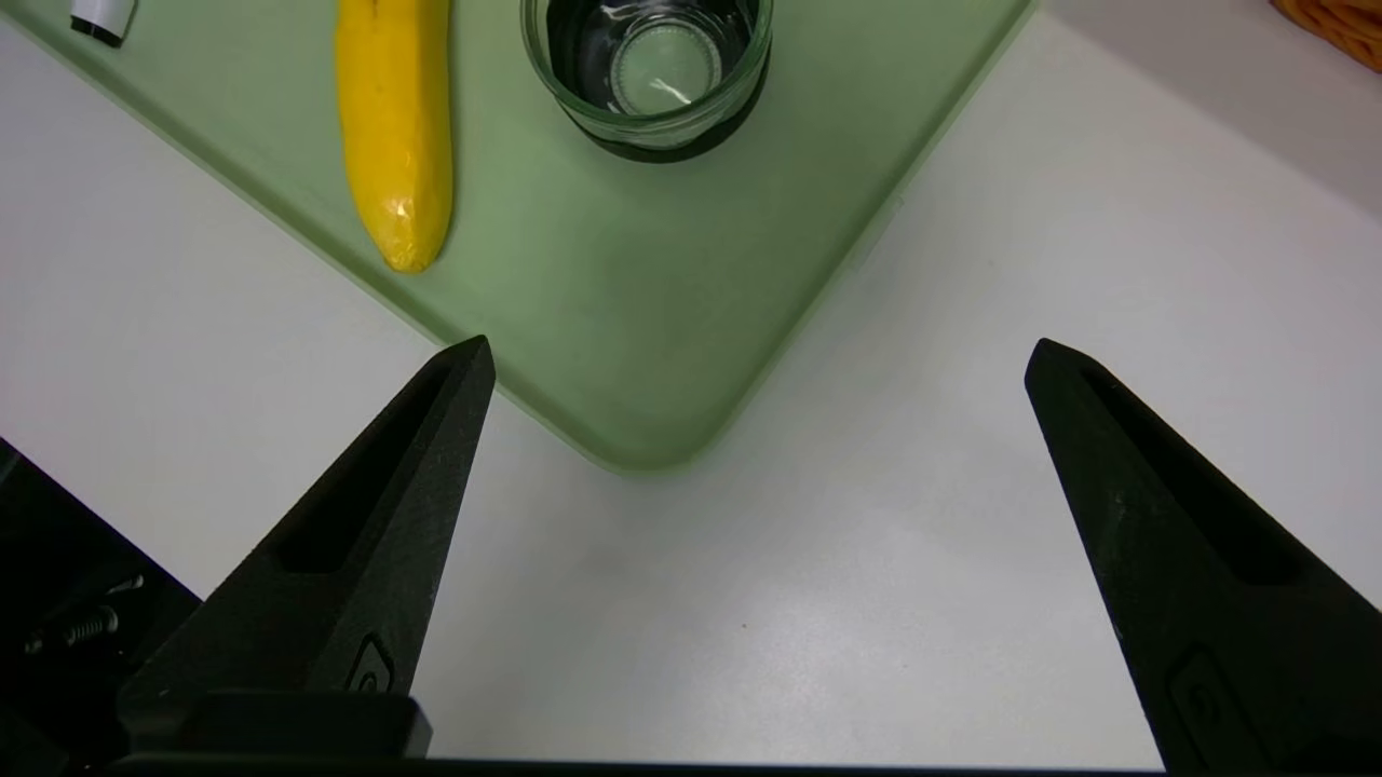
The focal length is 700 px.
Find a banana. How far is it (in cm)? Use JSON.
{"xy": [394, 130], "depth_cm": 23.5}
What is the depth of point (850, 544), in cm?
25.6
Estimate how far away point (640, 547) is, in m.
0.262
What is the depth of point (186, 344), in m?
0.278
